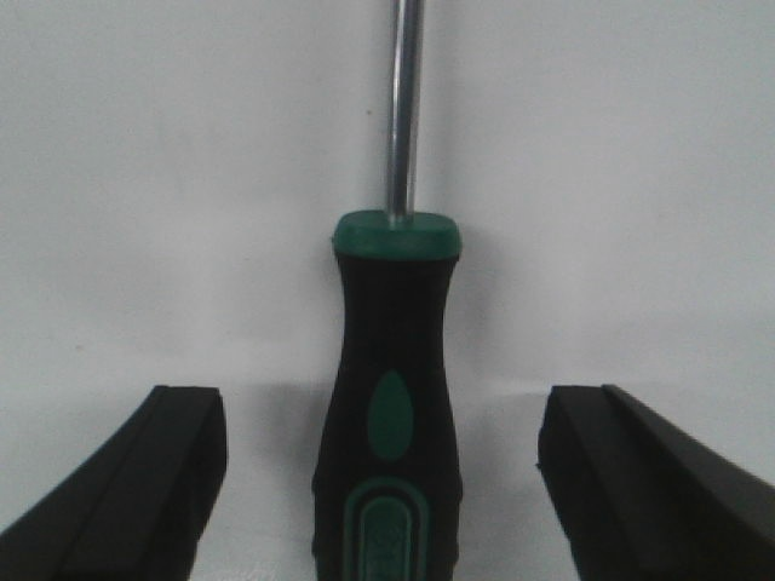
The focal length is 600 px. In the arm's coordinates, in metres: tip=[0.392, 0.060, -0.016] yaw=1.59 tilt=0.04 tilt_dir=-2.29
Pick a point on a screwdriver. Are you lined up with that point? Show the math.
Screwdriver: pixel (385, 483)
Spot straight below the gripper: (387, 421)
Error right in the image ~ 0.000 m
Error up in the image ~ -0.010 m
Image right, in the arm's axes = (cos(yaw), sin(yaw)) = (cos(1.59), sin(1.59)) = (-0.019, 1.000)
Image up, in the arm's axes = (-sin(yaw), cos(yaw)) = (-1.000, -0.019)
Move = error right * image right + error up * image up = 0.000 * (-0.019, 1.000) + (-0.010) * (-1.000, -0.019) = (0.010, 0.000) m
Target = tip + move = (0.392, 0.060) + (0.010, 0.000) = (0.402, 0.060) m
Length of the move = sqrt(0.010**2 + 0.000**2) = 0.010 m
Lined up (within 0.02 m)? 0.010 < 0.02, so yes
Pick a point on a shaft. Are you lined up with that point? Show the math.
Shaft: pixel (407, 47)
Spot straight below the gripper: (387, 421)
Error right in the image ~ 0.002 m
Error up in the image ~ 0.071 m
Image right, in the arm's axes = (cos(yaw), sin(yaw)) = (cos(1.59), sin(1.59)) = (-0.019, 1.000)
Image up, in the arm's axes = (-sin(yaw), cos(yaw)) = (-1.000, -0.019)
Move = error right * image right + error up * image up = 0.002 * (-0.019, 1.000) + 0.071 * (-1.000, -0.019) = (-0.071, 0.001) m
Target = tip + move = (0.392, 0.060) + (-0.071, 0.001) = (0.321, 0.061) m
Length of the move = sqrt((-0.071)**2 + 0.001**2) = 0.071 m
Lined up (within 0.02 m)? 0.071 >= 0.02, so no
